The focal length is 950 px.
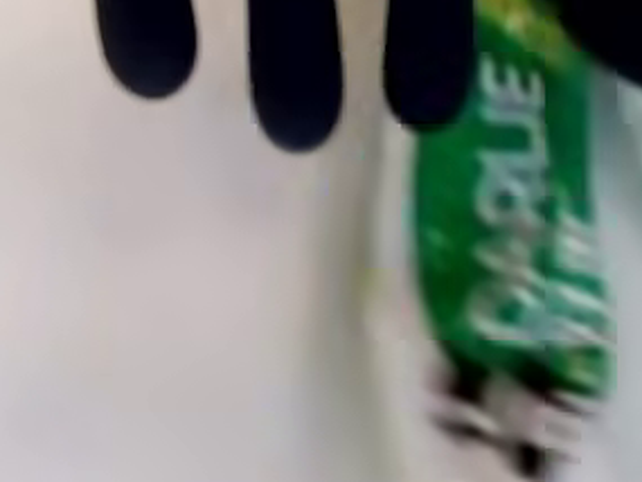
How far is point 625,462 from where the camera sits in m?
0.154

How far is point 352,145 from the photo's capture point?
0.156 meters

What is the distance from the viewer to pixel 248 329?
0.143 m

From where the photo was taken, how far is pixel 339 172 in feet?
0.503

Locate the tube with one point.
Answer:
(525, 215)

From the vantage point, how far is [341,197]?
0.500ft

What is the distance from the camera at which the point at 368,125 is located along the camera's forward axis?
15.8 cm
